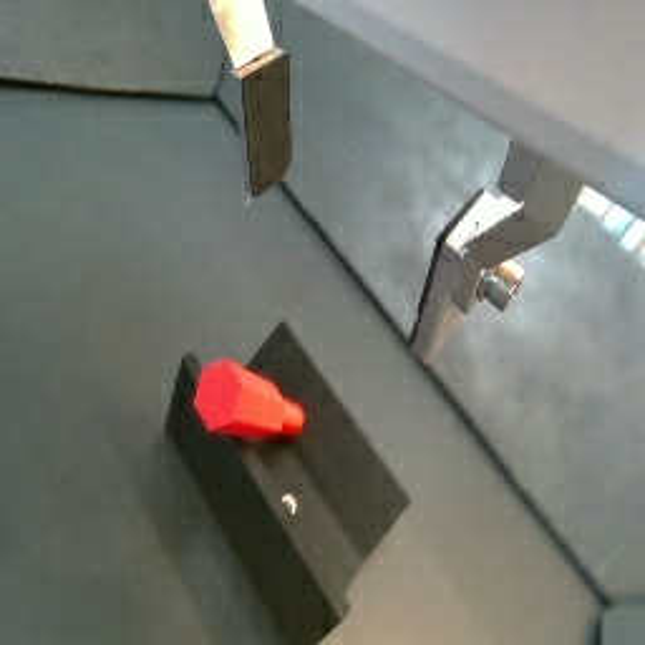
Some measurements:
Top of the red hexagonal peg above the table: 8.4 centimetres.
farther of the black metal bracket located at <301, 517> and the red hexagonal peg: The black metal bracket.
